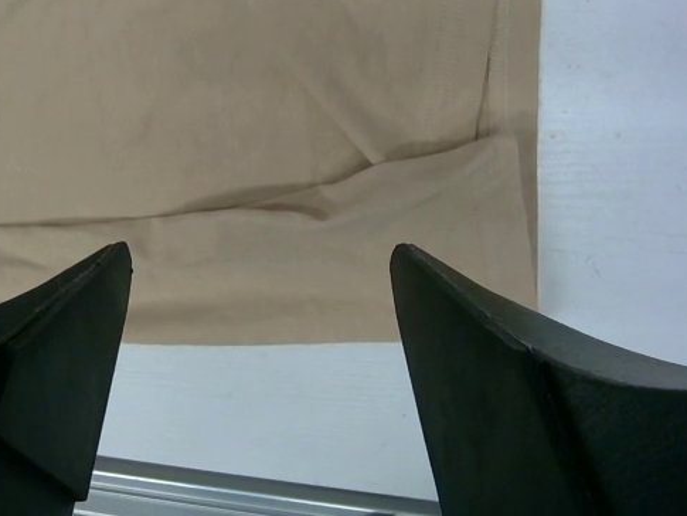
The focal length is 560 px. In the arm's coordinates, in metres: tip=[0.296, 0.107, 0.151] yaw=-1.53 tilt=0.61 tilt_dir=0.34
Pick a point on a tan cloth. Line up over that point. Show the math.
Tan cloth: at (78, 44)
Spot straight below the gripper: (319, 139)
Error right in the image ≈ -0.127 m
Error up in the image ≈ 0.045 m
Image right, in the arm's axes = (cos(yaw), sin(yaw)) = (cos(-1.53), sin(-1.53)) = (0.041, -0.999)
Image up, in the arm's axes = (-sin(yaw), cos(yaw)) = (0.999, 0.041)
Move = error right * image right + error up * image up = -0.127 * (0.041, -0.999) + 0.045 * (0.999, 0.041) = (0.040, 0.129) m
Target = tip + move = (0.296, 0.107) + (0.040, 0.129) = (0.336, 0.236) m
Length of the move = sqrt(0.040^2 + 0.129^2) = 0.135 m
Lined up before the move (within 0.02 m)? 0.135 >= 0.02, so no
